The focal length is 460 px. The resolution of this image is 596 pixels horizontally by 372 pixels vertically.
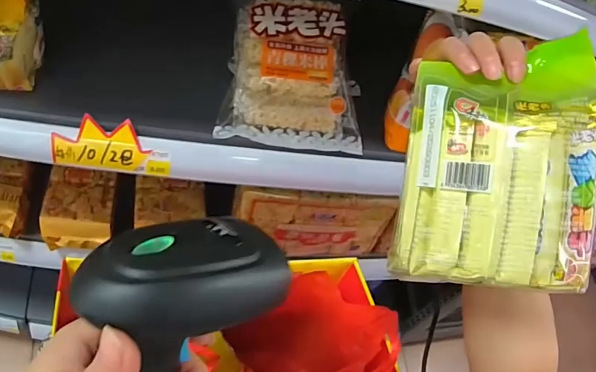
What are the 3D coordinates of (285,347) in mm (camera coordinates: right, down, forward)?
(-15, 225, 604)

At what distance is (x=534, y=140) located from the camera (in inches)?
9.50

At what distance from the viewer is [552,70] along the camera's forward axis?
0.258 m

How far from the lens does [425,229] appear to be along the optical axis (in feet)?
0.916

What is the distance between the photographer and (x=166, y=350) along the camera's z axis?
19.0cm

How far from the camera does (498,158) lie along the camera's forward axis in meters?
0.250

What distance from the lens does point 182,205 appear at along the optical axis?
66.4 cm

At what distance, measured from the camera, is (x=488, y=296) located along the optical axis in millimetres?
351

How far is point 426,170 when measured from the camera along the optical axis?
0.907ft

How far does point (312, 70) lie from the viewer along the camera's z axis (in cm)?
48.8
